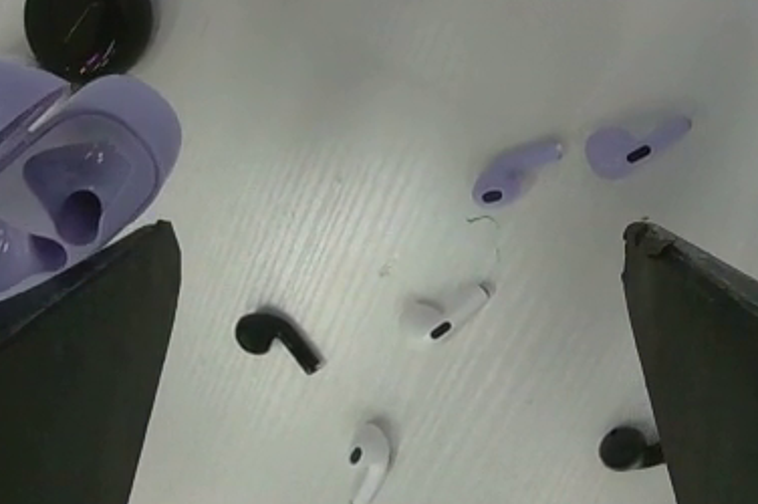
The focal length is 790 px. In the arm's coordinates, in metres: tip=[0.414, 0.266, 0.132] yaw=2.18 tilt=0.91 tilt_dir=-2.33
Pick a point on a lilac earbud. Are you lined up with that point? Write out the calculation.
Lilac earbud: pixel (504, 178)
Going straight down, the gripper lands at: (486, 199)
Offset right in the picture ≈ 0.006 m
Offset up in the picture ≈ 0.007 m
Picture right, in the arm's axes = (cos(yaw), sin(yaw)) = (cos(2.18), sin(2.18)) = (-0.572, 0.820)
Picture up, in the arm's axes = (-sin(yaw), cos(yaw)) = (-0.820, -0.572)
Move = offset right × picture right + offset up × picture up = 0.006 × (-0.572, 0.820) + 0.007 × (-0.820, -0.572) = (-0.009, 0.001) m
Target = tip + move = (0.414, 0.266) + (-0.009, 0.001) = (0.405, 0.267) m
Distance to move = √((-0.009)² + 0.001²) = 0.009 m
Lined up (within 0.02 m)? 0.009 < 0.02, so yes
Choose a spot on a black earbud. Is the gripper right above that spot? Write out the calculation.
Black earbud: pixel (269, 327)
Going straight down, the gripper lands at: (486, 199)
Offset right in the picture ≈ -0.079 m
Offset up in the picture ≈ -0.047 m
Picture right, in the arm's axes = (cos(yaw), sin(yaw)) = (cos(2.18), sin(2.18)) = (-0.572, 0.820)
Picture up, in the arm's axes = (-sin(yaw), cos(yaw)) = (-0.820, -0.572)
Move = offset right × picture right + offset up × picture up = -0.079 × (-0.572, 0.820) + (-0.047) × (-0.820, -0.572) = (0.084, -0.038) m
Target = tip + move = (0.414, 0.266) + (0.084, -0.038) = (0.498, 0.228) m
Distance to move = √(0.084² + (-0.038)²) = 0.092 m
Lined up (within 0.02 m)? 0.092 ≥ 0.02, so no
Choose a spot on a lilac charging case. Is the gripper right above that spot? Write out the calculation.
Lilac charging case: pixel (35, 172)
Going straight down, the gripper lands at: (486, 199)
Offset right in the picture ≈ -0.041 m
Offset up in the picture ≈ 0.014 m
Picture right, in the arm's axes = (cos(yaw), sin(yaw)) = (cos(2.18), sin(2.18)) = (-0.572, 0.820)
Picture up, in the arm's axes = (-sin(yaw), cos(yaw)) = (-0.820, -0.572)
Move = offset right × picture right + offset up × picture up = -0.041 × (-0.572, 0.820) + 0.014 × (-0.820, -0.572) = (0.012, -0.042) m
Target = tip + move = (0.414, 0.266) + (0.012, -0.042) = (0.426, 0.224) m
Distance to move = √(0.012² + (-0.042)²) = 0.044 m
Lined up (within 0.02 m)? 0.044 ≥ 0.02, so no
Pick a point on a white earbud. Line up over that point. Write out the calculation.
White earbud: pixel (371, 448)
Going straight down, the gripper lands at: (486, 199)
Offset right in the picture ≈ -0.041 m
Offset up in the picture ≈ -0.087 m
Picture right, in the arm's axes = (cos(yaw), sin(yaw)) = (cos(2.18), sin(2.18)) = (-0.572, 0.820)
Picture up, in the arm's axes = (-sin(yaw), cos(yaw)) = (-0.820, -0.572)
Move = offset right × picture right + offset up × picture up = -0.041 × (-0.572, 0.820) + (-0.087) × (-0.820, -0.572) = (0.095, 0.016) m
Target = tip + move = (0.414, 0.266) + (0.095, 0.016) = (0.509, 0.282) m
Distance to move = √(0.095² + 0.016²) = 0.096 m
Lined up to begin with (within 0.02 m)? 0.096 ≥ 0.02, so no
